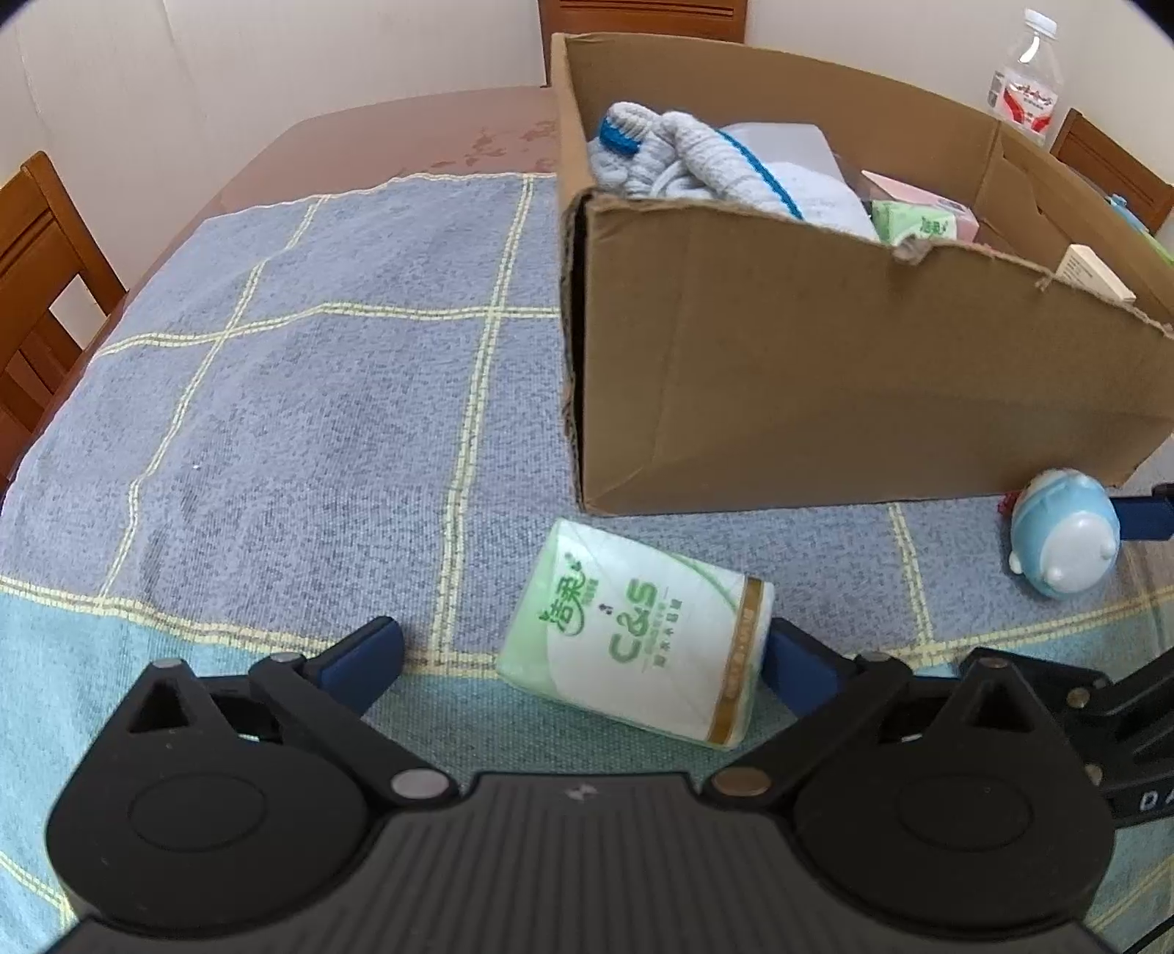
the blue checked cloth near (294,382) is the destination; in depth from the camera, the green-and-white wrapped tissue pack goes farther
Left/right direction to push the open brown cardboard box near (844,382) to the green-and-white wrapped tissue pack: left.
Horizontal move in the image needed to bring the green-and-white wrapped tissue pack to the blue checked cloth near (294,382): left.
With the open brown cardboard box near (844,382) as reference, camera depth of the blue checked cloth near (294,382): farther.
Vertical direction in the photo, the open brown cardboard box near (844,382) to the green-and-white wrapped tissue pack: down.
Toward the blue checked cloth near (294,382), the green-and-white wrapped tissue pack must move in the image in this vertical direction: up.
